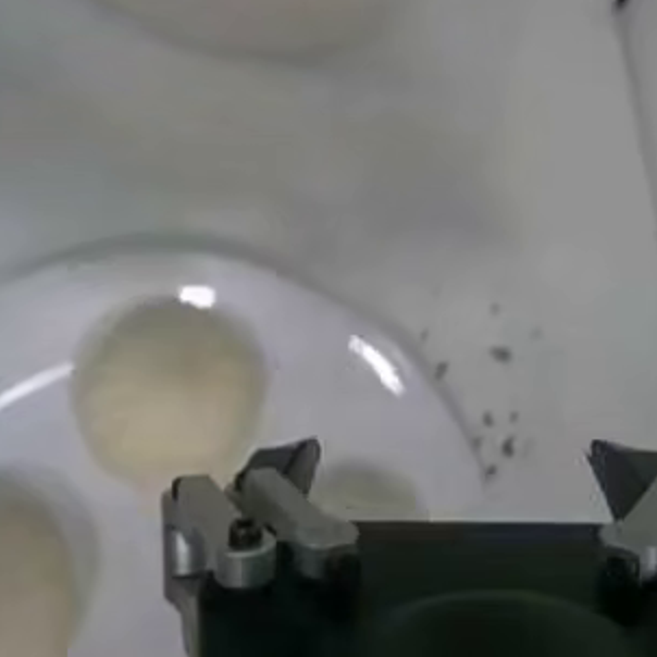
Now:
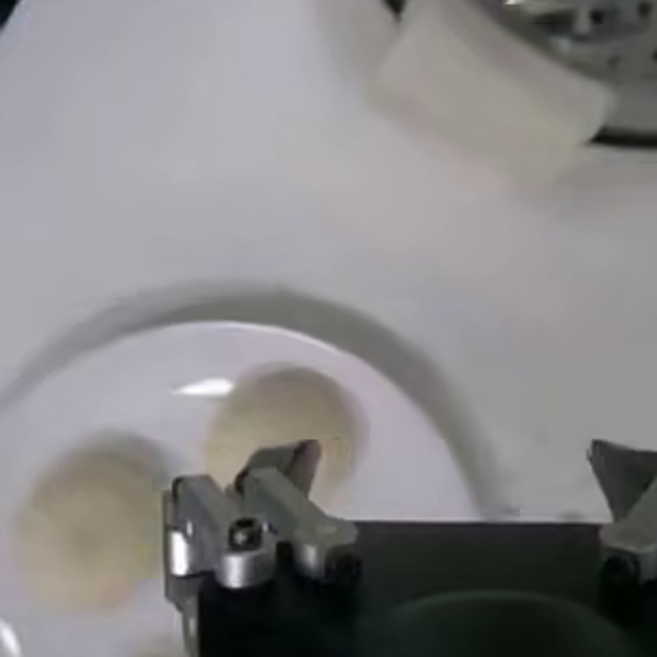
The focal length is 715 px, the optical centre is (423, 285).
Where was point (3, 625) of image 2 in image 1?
out of view
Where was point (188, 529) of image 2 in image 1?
on the gripper
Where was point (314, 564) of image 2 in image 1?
on the gripper
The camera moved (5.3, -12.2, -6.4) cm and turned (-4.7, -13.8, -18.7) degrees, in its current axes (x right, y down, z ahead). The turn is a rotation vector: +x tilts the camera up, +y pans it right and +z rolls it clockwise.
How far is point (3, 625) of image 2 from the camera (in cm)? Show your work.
Match in image 1: out of view, so can't triangulate
Estimated depth ≈ 38.1 cm
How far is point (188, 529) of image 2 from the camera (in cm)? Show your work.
Match in image 1: it moves with the camera, so can't triangulate
Estimated depth ≈ 16.0 cm
